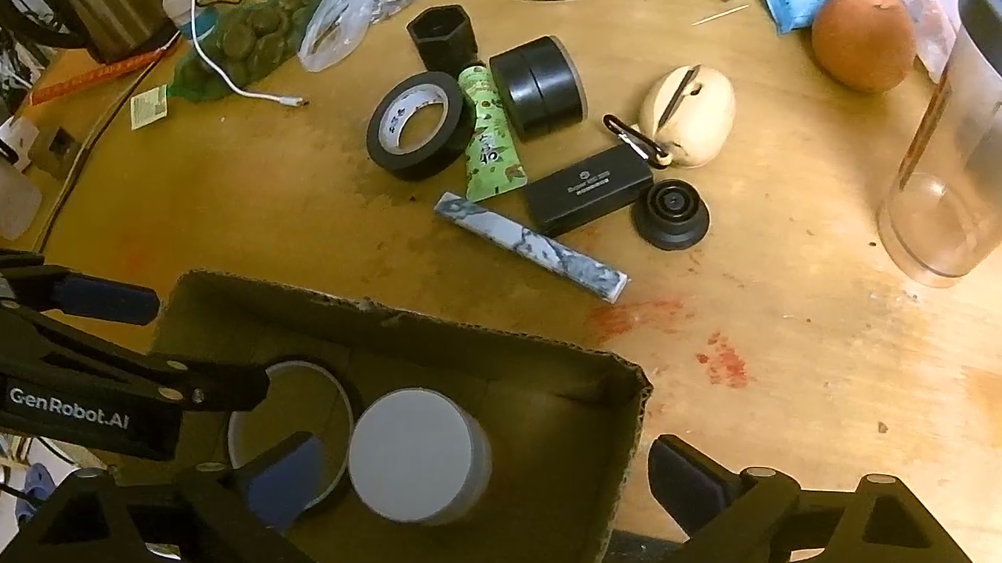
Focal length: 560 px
Horizontal direction for moving the white-topped cylinder to the cardboard box at [630, 384]? (left/right)
=> right
Considering only width, is the white-topped cylinder too wide to pass between fingers opened to 30mm? (yes/no)
=> yes
In screen terms, is the green tube up or down from the white-topped cylinder?
=> up
Which way does the cardboard box at [630, 384] have to go in the picture to reach the marbled bar? Up or down?
=> up
When the marbled bar is the comparison point, does the cardboard box at [630, 384] sit farther from the camera or closer to it?
=> closer
Thinking about the green tube, would the white-topped cylinder need to go farther away from the camera or closer to the camera to end up in the same spot?
=> farther
